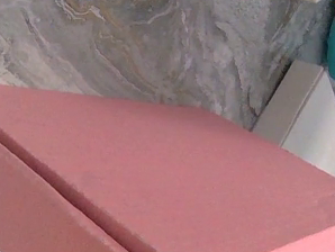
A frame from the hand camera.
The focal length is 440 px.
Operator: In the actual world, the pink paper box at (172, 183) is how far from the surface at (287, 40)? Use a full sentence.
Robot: The distance separating the pink paper box at (172, 183) and the surface at (287, 40) is roughly 26.3 cm.
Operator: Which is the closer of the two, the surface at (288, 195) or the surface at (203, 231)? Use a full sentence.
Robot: Weighing the surface at (288, 195) against the surface at (203, 231) for camera distance, the nearer is the surface at (203, 231).
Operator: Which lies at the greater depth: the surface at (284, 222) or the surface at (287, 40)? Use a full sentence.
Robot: Of the surface at (284, 222) and the surface at (287, 40), the one with the larger depth is the surface at (287, 40).
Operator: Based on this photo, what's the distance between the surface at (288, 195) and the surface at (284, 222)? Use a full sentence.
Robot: The distance separating the surface at (288, 195) and the surface at (284, 222) is roughly 3.2 cm.
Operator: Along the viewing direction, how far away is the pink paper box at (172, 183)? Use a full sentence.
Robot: From the lens, the pink paper box at (172, 183) is about 14.2 cm away.
